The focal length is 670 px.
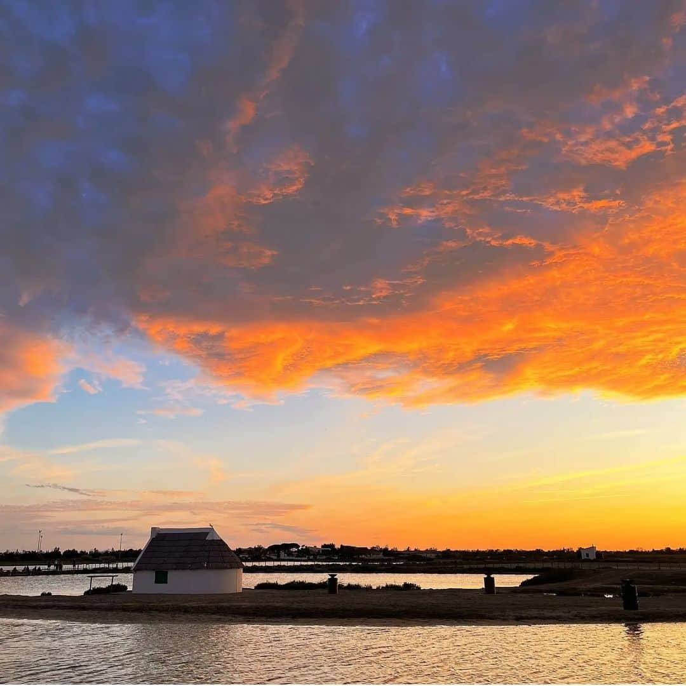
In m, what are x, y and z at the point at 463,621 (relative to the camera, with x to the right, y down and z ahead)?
(5.35, 12.39, 29.78)

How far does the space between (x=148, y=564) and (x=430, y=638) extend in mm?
30438

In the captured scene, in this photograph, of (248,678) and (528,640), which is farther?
(528,640)

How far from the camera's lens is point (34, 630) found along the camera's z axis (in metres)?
28.3

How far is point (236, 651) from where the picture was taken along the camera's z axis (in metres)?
22.2

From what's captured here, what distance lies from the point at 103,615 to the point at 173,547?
17143 millimetres

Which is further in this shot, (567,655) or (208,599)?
(208,599)

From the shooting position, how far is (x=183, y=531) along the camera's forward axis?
53094 millimetres

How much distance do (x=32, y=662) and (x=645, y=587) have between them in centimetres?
3872

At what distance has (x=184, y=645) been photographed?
23578mm

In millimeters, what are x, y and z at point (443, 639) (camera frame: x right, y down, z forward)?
(3652, 10839, 24438)

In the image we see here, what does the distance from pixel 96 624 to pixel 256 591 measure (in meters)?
22.1

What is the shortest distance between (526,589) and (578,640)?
89.5 feet

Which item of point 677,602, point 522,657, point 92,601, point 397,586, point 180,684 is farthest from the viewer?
point 397,586

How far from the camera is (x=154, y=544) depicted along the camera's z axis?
51750 mm

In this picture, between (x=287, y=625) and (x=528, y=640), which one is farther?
(x=287, y=625)

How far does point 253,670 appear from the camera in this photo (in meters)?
18.8

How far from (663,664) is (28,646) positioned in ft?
68.0

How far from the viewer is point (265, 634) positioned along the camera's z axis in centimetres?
2669

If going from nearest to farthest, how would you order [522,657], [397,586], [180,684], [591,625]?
[180,684]
[522,657]
[591,625]
[397,586]

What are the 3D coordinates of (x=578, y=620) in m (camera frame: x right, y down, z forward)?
(10.12, 11.92, 28.72)

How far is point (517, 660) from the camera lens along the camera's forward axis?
1991 cm

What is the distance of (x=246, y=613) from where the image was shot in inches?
1331
